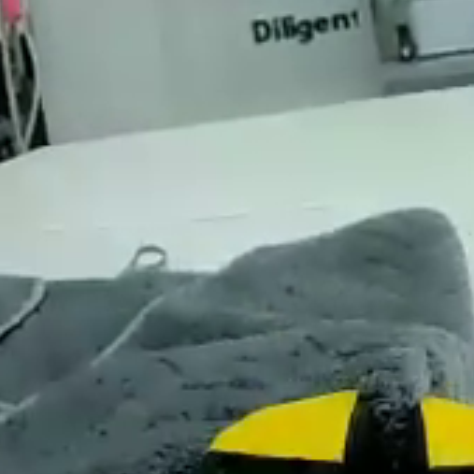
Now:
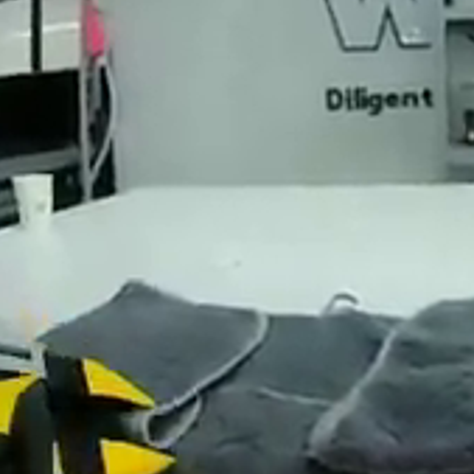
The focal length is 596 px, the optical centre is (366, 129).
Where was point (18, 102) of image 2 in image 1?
out of view
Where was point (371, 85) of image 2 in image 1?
[298, 12]
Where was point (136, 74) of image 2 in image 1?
[55, 35]
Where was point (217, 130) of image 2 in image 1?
[145, 80]
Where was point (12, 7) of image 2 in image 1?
out of view
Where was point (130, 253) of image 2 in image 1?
out of view
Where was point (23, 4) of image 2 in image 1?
out of view
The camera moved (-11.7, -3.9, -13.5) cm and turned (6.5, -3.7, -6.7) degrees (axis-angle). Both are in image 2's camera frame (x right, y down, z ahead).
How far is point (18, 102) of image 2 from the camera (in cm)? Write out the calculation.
In image 1: out of view, so can't triangulate
Estimated depth ≈ 337.5 cm
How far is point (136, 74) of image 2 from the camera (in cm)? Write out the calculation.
In image 1: (55, 35)
Lens distortion: too large to triangulate
Estimated depth ≈ 294.6 cm
